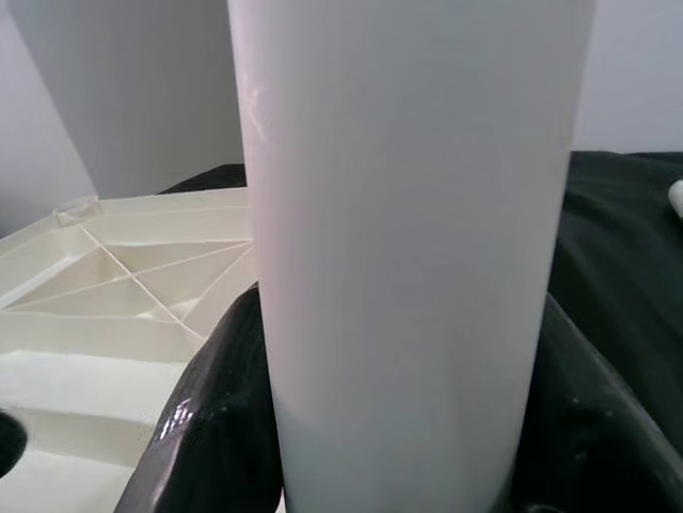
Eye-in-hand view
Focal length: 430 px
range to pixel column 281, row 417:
61 mm
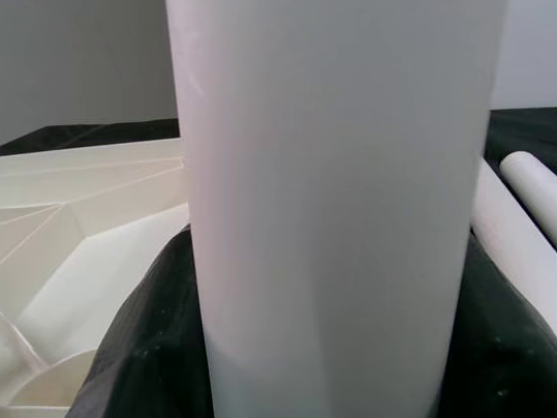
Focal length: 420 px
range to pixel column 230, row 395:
62 mm
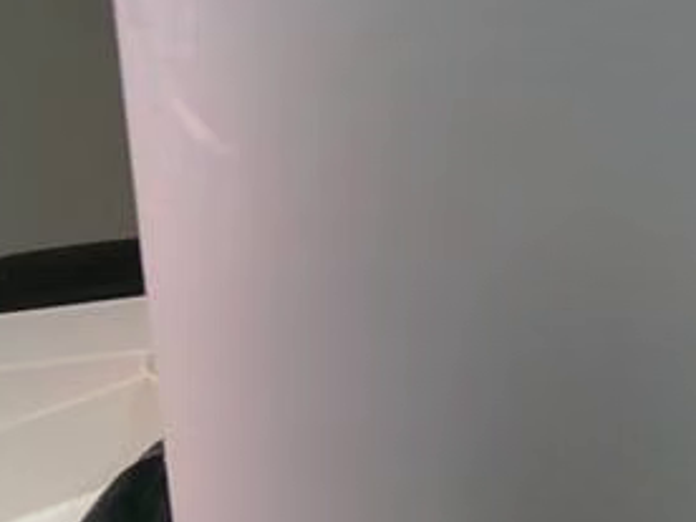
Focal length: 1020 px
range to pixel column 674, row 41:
57 mm
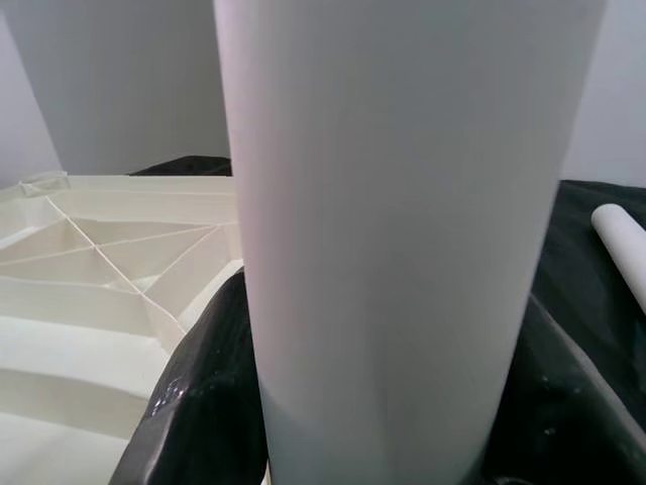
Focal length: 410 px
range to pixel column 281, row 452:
62 mm
